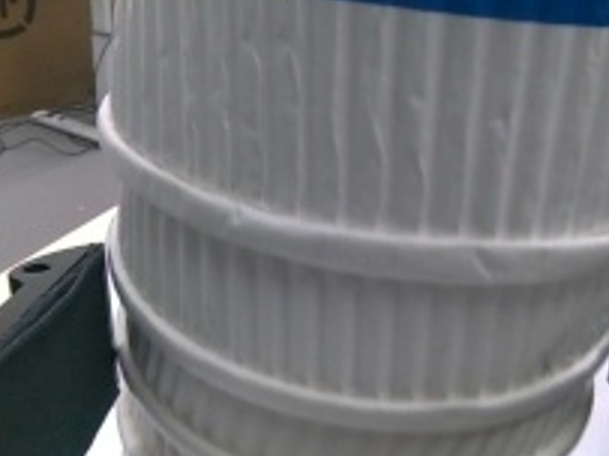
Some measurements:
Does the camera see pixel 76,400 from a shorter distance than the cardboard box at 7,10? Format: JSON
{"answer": true}
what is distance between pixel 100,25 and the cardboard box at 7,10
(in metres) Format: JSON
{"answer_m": 0.466}
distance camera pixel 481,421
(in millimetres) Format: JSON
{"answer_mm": 65}
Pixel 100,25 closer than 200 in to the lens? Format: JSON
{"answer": true}
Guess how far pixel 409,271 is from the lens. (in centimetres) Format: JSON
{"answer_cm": 5.6}
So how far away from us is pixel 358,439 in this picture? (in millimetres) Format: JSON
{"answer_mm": 66}
